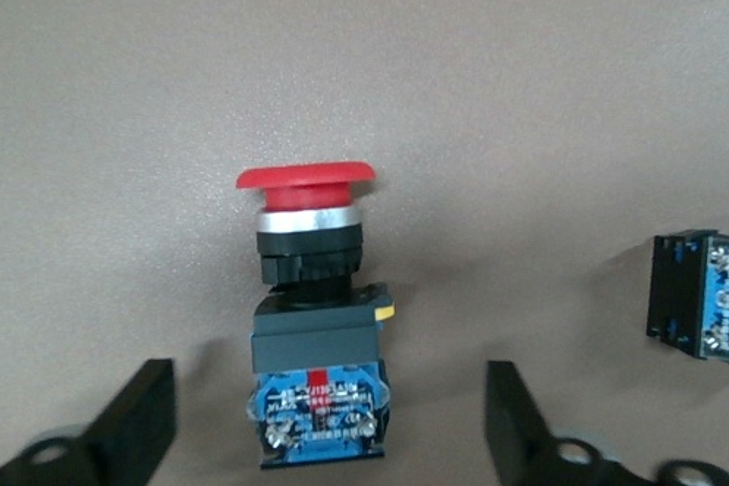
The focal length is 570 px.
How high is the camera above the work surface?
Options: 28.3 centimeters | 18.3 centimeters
18.3 centimeters
